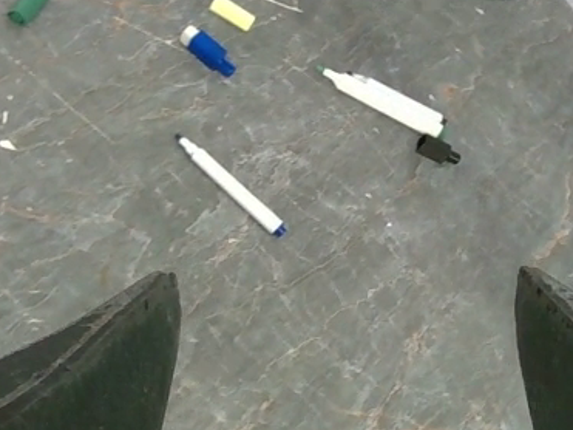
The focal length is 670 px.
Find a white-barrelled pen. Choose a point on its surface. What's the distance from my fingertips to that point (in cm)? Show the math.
Where the fingertips would meet: at (346, 285), depth ≈ 14.9 cm
White-barrelled pen: at (206, 161), depth ≈ 39.8 cm
Ahead = object depth - fingertip depth = 39.8 - 14.9 = 24.9 cm
Right of the fingertips ≈ -8.7 cm
Down from the fingertips ≈ -4.2 cm
Total distance = √(ahead² + right² + down²) = √(24.9² + (-8.7)² + (-4.2)²) = 26.7 cm
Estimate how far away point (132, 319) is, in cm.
11.5
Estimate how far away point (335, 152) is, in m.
0.46
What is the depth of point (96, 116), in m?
0.38
